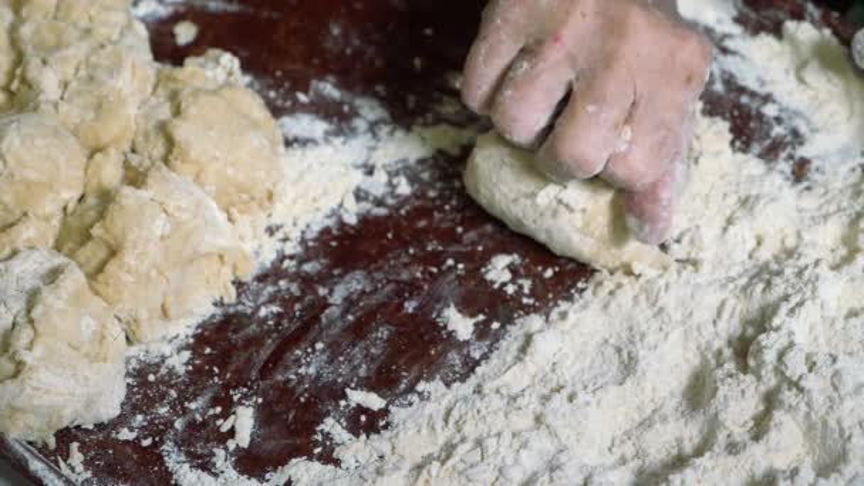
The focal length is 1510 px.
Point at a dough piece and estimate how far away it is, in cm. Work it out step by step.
Location: (556, 209)
Edge pixels: (469, 161), (664, 267)
Size in pixels = sqrt((664 - 469)^2 + (267 - 161)^2) = 222 px
Real size: about 8.5 cm
Depth = focal length * real size / size in pixels = 1510 * 8.5 / 222 = 57.8 cm
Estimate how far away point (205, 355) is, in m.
0.560
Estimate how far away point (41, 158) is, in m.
0.551
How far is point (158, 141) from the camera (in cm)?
57.6
